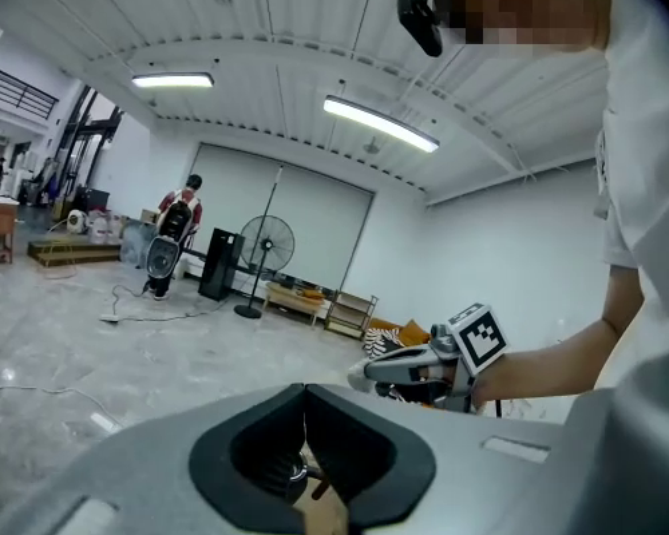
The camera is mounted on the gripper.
The floor fan at (266, 245) sits 2.73 metres from the camera.
Of the surface at (246, 323) and the surface at (226, 347), the lower depth value goes to the surface at (226, 347).
Measured from the camera, the surface at (248, 252) is 2.81 metres away.
The camera depth at the surface at (238, 314) is 2.53 metres.
